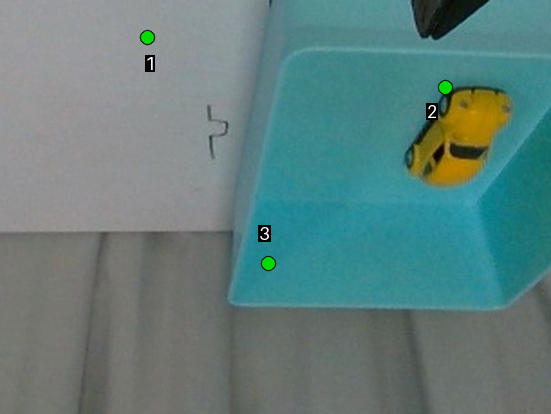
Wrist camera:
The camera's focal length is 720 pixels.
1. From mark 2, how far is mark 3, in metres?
0.190
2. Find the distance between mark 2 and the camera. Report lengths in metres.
0.526
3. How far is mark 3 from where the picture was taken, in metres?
0.582
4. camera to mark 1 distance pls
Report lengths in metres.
0.470
